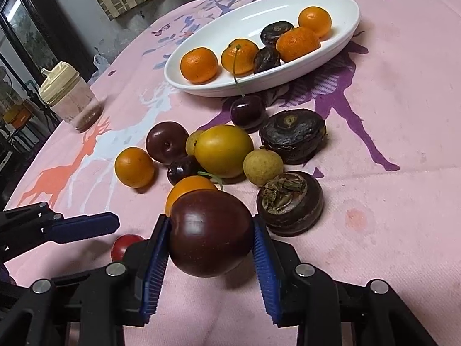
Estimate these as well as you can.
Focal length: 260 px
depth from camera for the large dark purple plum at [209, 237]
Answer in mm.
99 mm
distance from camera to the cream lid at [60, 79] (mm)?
363 mm
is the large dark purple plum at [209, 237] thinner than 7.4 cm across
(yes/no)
Yes
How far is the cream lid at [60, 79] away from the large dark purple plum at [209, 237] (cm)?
40.1 cm
